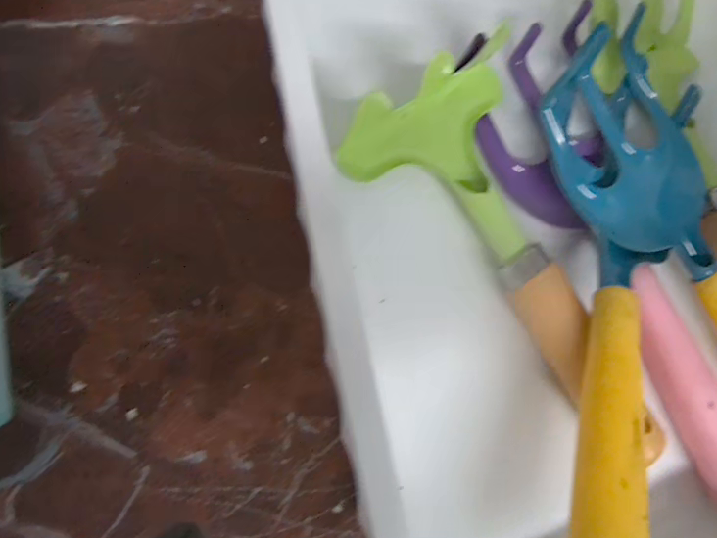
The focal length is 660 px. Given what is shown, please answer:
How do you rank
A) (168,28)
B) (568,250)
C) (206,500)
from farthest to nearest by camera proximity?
(568,250), (168,28), (206,500)

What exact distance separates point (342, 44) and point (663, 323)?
16.4cm

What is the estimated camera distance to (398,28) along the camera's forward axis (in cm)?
26.3

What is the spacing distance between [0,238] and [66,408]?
0.048m

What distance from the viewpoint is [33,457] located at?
0.690 feet

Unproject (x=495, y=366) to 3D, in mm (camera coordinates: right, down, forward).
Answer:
(52, 34, 248)

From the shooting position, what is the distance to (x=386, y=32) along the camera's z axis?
0.858 feet

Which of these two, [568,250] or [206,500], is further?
[568,250]

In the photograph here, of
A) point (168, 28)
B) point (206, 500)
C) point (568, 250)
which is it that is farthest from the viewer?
point (568, 250)

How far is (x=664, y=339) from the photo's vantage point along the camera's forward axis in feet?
0.820

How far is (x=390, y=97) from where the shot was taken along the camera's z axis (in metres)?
0.254

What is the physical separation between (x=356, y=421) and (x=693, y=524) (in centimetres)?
17.6

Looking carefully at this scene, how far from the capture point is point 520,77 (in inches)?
10.69

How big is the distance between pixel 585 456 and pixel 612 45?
17.8 centimetres

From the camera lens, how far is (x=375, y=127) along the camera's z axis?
0.806ft

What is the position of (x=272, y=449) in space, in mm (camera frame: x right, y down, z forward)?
(-22, 50, 225)

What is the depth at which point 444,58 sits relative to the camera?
24.7cm

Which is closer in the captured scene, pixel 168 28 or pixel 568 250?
pixel 168 28

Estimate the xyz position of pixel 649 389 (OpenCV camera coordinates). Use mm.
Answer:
(122, 48, 264)

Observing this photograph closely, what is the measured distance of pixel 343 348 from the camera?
0.161 m

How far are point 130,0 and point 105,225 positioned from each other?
7.3 centimetres

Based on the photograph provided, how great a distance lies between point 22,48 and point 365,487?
6.51 inches
